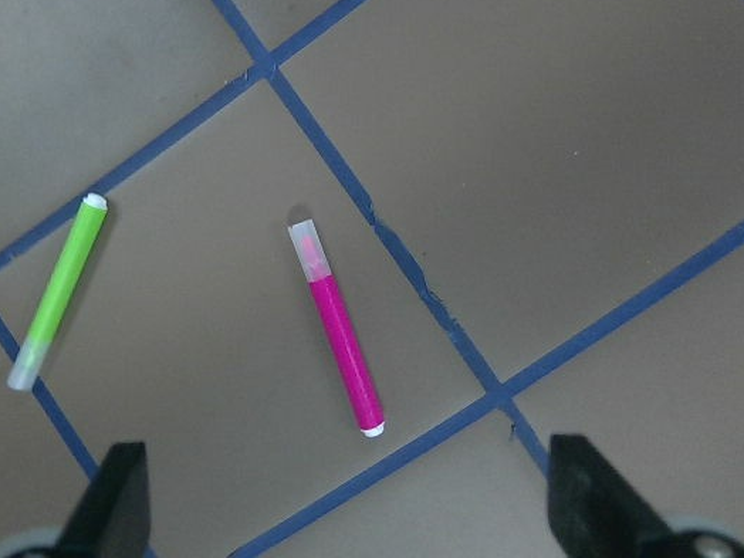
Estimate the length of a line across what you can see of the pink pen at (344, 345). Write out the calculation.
Real size ≈ 13.3 cm
Endpoints: (300, 222), (376, 434)
Apparent size = sqrt((376 - 300)^2 + (434 - 222)^2) = 225 px
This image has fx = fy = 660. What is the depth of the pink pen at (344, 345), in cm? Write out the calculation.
Distance = focal length * real size / apparent size = 660 * 13.3 / 225 = 39.0 cm
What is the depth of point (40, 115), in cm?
41.9
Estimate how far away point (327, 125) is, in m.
0.39
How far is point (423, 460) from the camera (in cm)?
39.0
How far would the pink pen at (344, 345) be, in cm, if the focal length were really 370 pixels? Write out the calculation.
Distance = focal length * real size / apparent size = 370 * 13.3 / 225 = 21.9 cm
